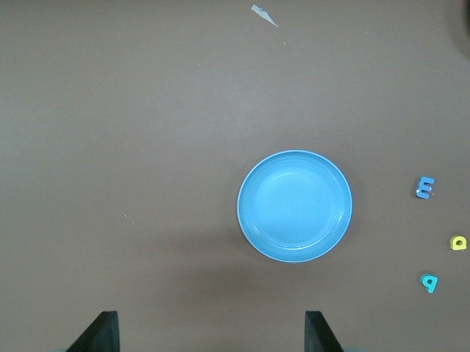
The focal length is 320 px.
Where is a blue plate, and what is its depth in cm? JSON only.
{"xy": [294, 200], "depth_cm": 56.3}
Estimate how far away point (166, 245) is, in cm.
59.0
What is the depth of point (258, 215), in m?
0.567
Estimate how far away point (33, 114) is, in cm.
57.0
